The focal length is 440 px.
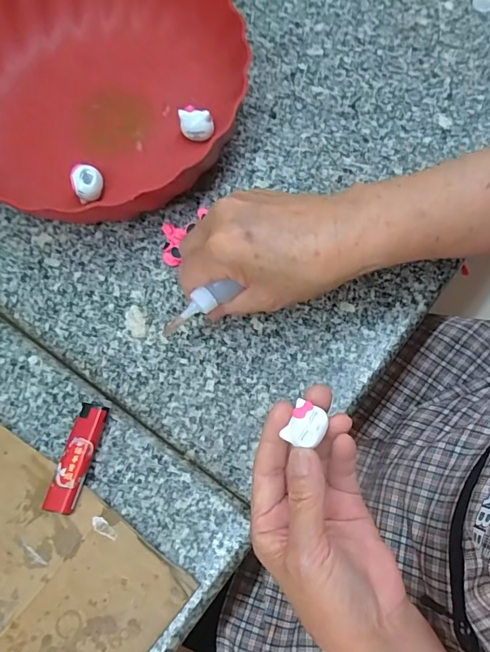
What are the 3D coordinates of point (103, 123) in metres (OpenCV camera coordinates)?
(-0.113, -0.163, 0.434)

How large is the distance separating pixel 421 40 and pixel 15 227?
15.20 inches

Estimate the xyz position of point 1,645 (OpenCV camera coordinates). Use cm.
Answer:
(-15.3, 20.1, 26.4)

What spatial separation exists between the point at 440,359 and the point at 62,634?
403 mm

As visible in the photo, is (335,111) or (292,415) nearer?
(292,415)

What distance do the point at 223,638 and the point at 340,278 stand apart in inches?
14.74

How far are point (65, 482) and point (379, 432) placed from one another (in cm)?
30.2

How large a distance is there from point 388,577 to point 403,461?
0.584 ft

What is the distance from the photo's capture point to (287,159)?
39.9 centimetres

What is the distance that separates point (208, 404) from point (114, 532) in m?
0.106

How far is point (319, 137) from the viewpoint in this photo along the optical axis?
1.324 ft

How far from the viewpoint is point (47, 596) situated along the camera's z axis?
0.895 ft

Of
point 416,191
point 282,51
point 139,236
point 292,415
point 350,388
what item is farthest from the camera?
point 282,51

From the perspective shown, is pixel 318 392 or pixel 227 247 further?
pixel 227 247

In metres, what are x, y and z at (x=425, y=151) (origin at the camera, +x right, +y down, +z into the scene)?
(0.153, -0.141, 0.385)

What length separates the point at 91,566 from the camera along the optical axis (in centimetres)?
27.6

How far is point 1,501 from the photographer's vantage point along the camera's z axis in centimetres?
30.2

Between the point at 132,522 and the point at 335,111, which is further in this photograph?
the point at 335,111

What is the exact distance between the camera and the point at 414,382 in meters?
0.449

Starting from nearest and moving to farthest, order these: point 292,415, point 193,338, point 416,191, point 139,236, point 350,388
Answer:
point 292,415 < point 416,191 < point 350,388 < point 193,338 < point 139,236

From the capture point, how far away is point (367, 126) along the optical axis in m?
0.401

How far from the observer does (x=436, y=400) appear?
420 mm

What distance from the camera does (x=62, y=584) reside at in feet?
0.901
